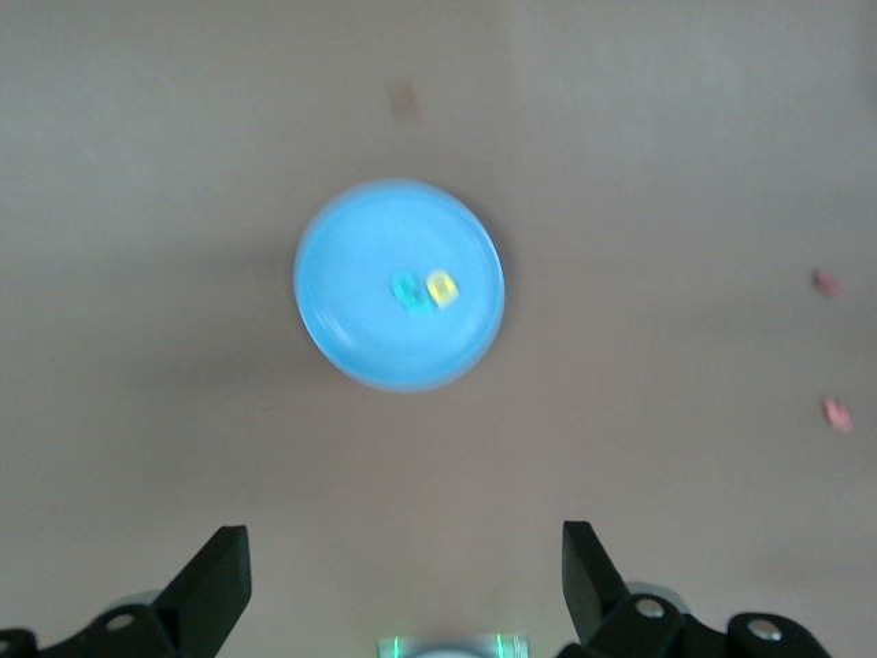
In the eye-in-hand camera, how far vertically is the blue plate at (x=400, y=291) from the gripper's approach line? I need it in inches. 2.9 inches up
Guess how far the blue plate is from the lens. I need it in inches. 20.5 inches
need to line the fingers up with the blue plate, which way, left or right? Left
